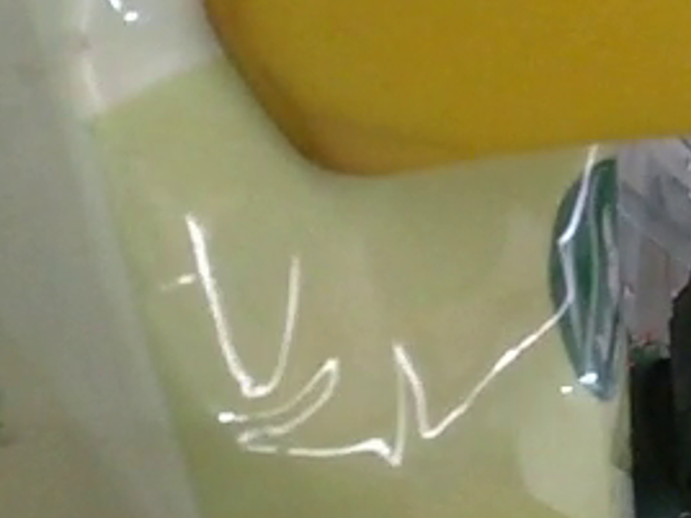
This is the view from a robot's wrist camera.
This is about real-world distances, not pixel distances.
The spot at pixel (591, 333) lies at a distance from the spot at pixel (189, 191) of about 31 mm.
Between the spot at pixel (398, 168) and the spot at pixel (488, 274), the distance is 11 mm.
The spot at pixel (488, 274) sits 64 mm from the camera.
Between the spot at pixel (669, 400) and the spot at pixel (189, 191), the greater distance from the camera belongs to the spot at pixel (669, 400).
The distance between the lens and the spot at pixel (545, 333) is 67 mm.
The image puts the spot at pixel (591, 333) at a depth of 69 mm.
